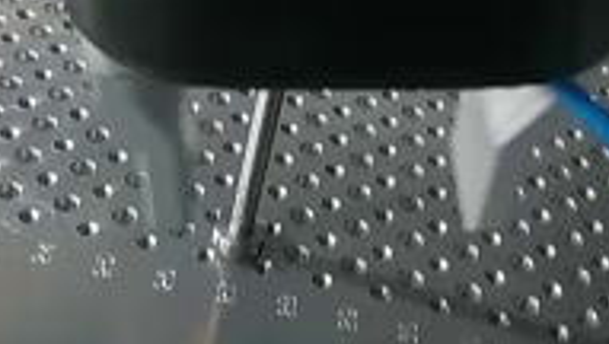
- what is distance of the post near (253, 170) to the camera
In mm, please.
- 304mm
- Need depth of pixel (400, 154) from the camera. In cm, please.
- 38.3cm
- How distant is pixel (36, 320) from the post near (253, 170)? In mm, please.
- 80mm
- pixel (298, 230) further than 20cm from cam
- Yes
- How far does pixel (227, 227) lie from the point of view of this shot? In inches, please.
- 12.6in
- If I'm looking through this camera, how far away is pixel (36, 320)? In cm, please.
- 28.3cm
